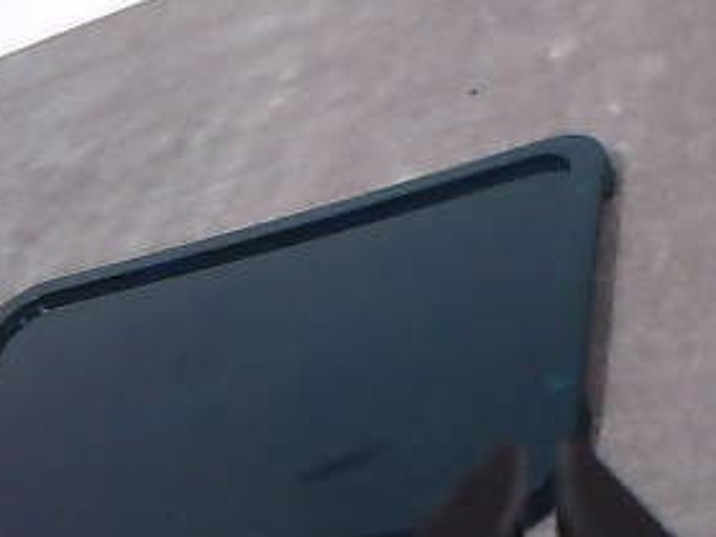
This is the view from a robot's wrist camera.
Q1. For this image, determine the depth of the black tray at x=233, y=407.
A1. 36.7 centimeters

Q2. Is the spot at x=72, y=193 nearer to the camera than the spot at x=83, y=379, or the other way round?
A2. the spot at x=83, y=379

Q3. Depth difference? the spot at x=77, y=282 vs. the spot at x=563, y=195.
A3. 11.1 centimeters

Q4. Tell me the distance from the viewpoint to the spot at x=254, y=139.
A4. 53.8 centimeters

Q5. Quick check: how far is the black tray at x=233, y=407 from the spot at x=200, y=517?
A5. 4.2 centimeters

Q6. Compared with the spot at x=200, y=517, is the spot at x=668, y=49 farther from the camera? (Y/N)
A6. Y

Q7. Let me check the distance from the spot at x=72, y=193 to the spot at x=563, y=195.
A7. 30.1 centimeters

